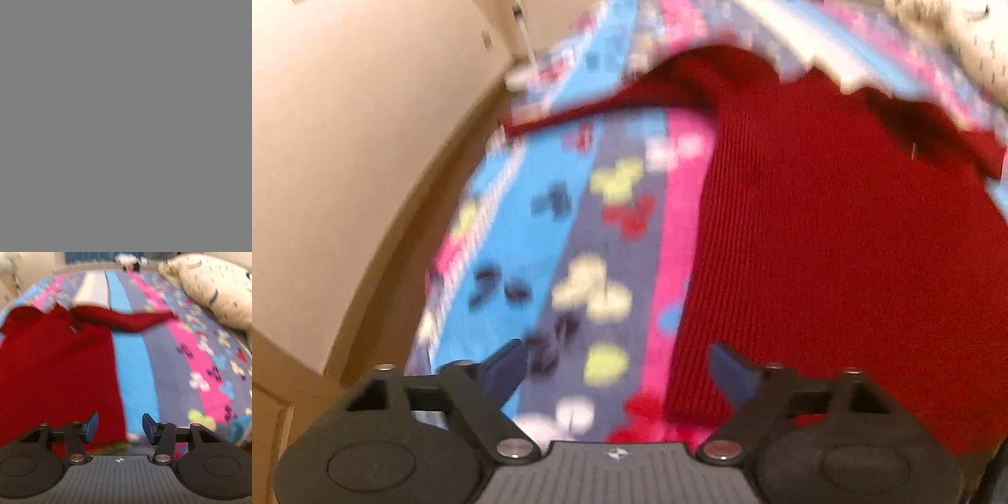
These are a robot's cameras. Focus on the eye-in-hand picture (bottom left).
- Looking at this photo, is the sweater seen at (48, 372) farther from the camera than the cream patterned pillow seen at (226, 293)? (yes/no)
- no
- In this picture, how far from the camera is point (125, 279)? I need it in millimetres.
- 1092 mm
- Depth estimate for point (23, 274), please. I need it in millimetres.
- 1341 mm
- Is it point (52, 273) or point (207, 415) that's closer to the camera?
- point (207, 415)
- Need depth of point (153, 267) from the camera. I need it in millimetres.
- 1711 mm
